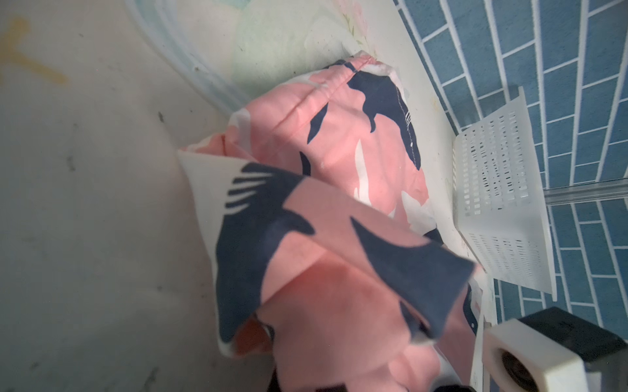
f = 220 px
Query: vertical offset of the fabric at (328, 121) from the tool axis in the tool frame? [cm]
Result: up: 7.2
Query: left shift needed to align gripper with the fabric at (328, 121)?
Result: no
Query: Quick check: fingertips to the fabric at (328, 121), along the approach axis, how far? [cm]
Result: 6.7
